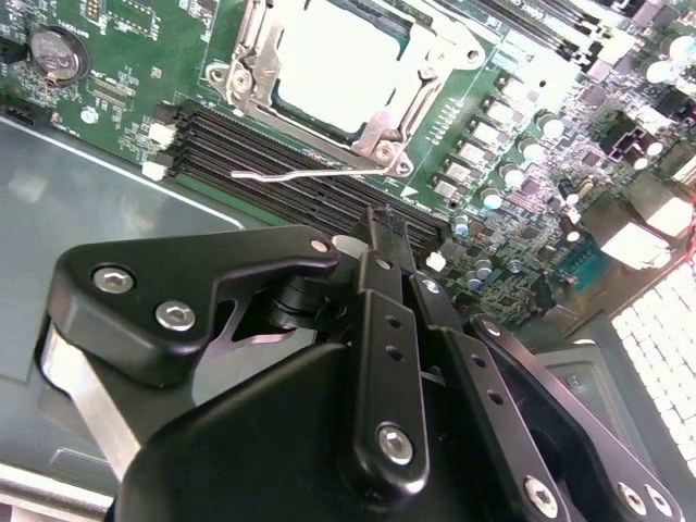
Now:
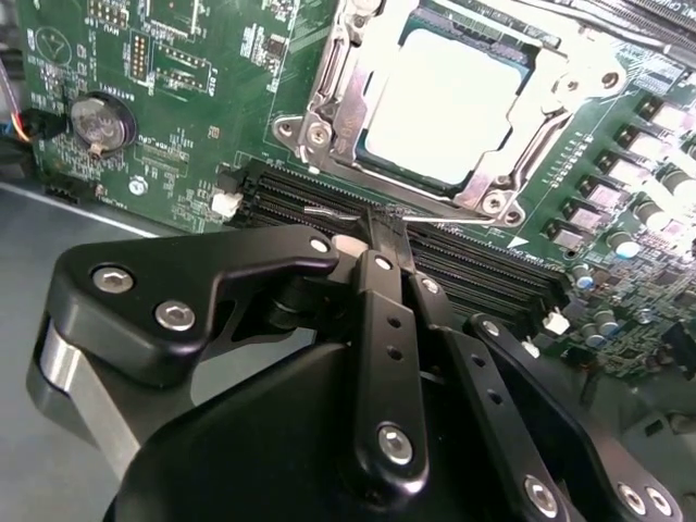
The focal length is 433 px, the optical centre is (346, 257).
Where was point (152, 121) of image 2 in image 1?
[104, 58]
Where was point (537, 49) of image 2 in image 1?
[411, 24]
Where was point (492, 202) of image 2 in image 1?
[383, 152]
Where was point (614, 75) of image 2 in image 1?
[476, 53]
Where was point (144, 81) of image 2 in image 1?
[97, 21]
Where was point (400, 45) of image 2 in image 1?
[305, 9]
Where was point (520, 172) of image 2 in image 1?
[405, 128]
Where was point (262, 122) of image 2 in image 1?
[197, 67]
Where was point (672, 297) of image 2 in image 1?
[536, 250]
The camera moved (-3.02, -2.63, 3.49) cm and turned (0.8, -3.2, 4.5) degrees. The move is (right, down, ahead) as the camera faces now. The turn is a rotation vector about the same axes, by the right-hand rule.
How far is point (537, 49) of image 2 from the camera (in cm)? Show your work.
Same point in image 1: (411, 24)
Lens distortion: small
With the camera's turn undone = (411, 24) rotated by (-0.8, 3.2, -4.5) degrees = (417, 24)
Shift in x = 417 - 537 = -120 px
Pixels from centre = 417 - 346 = 71 px
Depth = (focal length * move right - pixels from centre * move ahead) / shift = (433 * (-3.02) - 71 * 3.49) / (-120) = (-1307.66 - 247.79) / (-120) = -1555.45 / (-120) = 13.0 cm
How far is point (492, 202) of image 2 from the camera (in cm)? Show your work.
Same point in image 1: (383, 152)
Lens distortion: small
With the camera's turn undone = (383, 152) rotated by (-0.8, 3.2, -4.5) degrees = (399, 154)
Shift in x = 399 - 492 = -93 px
Pixels from centre = 399 - 346 = 53 px
Depth = (focal length * move right - pixels from centre * move ahead) / shift = (433 * (-3.02) - 53 * 3.49) / (-93) = (-1307.66 - 184.97) / (-93) = -1492.63 / (-93) = 16.0 cm
